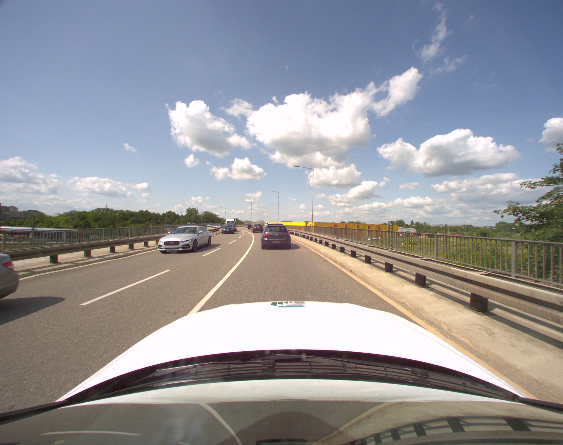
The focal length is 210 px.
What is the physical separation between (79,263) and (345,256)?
33.9 ft

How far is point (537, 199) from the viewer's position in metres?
8.45

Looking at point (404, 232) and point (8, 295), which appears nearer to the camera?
point (8, 295)

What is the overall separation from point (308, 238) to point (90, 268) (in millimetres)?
13694

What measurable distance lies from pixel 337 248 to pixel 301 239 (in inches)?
244

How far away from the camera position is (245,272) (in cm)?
656

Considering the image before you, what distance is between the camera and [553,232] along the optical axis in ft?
26.2

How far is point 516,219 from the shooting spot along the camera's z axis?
894cm

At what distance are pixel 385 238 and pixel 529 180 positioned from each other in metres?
6.59

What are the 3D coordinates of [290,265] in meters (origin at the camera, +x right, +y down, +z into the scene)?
(0.17, 1.57, 7.66)

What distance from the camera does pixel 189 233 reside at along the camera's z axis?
12.1 meters

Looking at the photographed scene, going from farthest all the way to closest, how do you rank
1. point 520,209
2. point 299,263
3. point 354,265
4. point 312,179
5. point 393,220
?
1. point 312,179
2. point 393,220
3. point 520,209
4. point 299,263
5. point 354,265

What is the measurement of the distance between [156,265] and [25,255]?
3.91 meters

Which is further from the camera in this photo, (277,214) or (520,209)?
(277,214)

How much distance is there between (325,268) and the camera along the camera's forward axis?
6845 mm

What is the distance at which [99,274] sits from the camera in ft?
21.5

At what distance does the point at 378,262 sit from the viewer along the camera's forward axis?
7404 millimetres

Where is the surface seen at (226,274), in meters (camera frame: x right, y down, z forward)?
(-1.76, 1.56, 6.29)

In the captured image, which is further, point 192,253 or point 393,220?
point 393,220

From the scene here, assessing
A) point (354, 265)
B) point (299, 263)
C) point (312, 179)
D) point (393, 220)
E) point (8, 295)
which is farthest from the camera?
point (312, 179)

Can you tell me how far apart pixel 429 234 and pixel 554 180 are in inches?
275

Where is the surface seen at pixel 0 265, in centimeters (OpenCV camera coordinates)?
(-504, 78, 373)

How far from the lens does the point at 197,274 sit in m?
6.39
